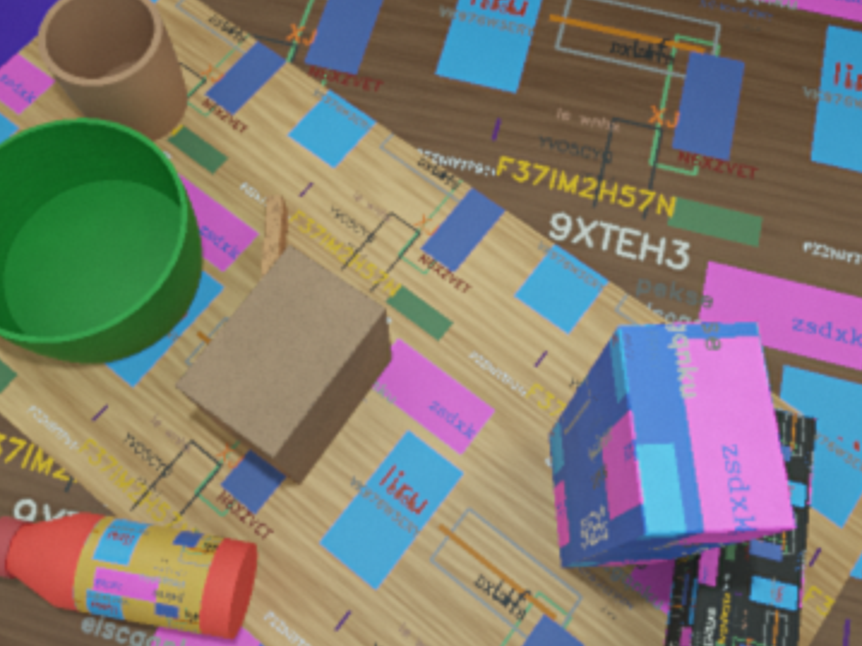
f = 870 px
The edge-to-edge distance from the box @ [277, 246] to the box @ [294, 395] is 1.9 cm.
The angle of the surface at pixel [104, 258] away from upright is 90°.
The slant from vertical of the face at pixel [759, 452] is 90°.
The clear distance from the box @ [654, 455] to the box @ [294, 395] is 10.2 cm.
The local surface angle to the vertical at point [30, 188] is 8°.
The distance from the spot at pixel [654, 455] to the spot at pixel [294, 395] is 18.6 cm.
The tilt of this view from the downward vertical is 18°.
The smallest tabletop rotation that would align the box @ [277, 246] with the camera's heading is 1°.
